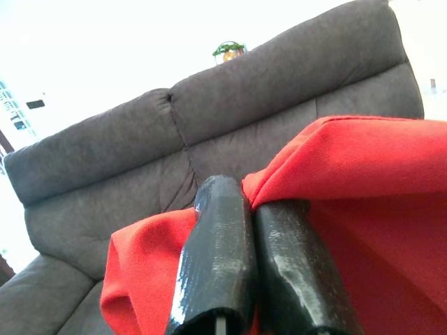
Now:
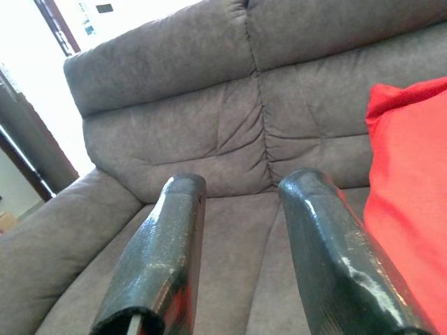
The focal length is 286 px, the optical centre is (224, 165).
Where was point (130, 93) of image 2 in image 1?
[75, 178]
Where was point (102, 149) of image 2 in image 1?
[48, 233]
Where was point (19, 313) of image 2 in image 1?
out of view
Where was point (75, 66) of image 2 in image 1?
[19, 160]
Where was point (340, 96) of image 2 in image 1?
[250, 157]
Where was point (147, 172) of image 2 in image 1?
[96, 248]
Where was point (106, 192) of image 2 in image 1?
[55, 276]
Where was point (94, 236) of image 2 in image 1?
[45, 323]
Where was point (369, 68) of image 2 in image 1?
[265, 135]
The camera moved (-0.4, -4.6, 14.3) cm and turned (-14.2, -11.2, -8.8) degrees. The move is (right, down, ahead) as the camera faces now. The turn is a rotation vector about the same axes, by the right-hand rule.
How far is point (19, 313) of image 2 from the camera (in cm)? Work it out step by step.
Match in image 1: out of view, so can't triangulate
Depth by eye: about 58.5 cm
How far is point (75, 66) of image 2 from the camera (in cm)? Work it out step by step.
Match in image 1: (19, 160)
Lens distortion: small
Corrected for the turn = (19, 160) rotated by (14.2, 11.2, 8.8) degrees = (95, 66)
Parallax in x = 95 - 75 = 20 px
Pixels from centre = 95 - 224 = -129 px
Depth = (focal length * move right - pixels from centre * move ahead) / parallax = (286 * (-0.4) - (-129) * 14.3) / 20 = (-114.4 - (-1844.7)) / 20 = 1730.3 / 20 = 86.5 cm
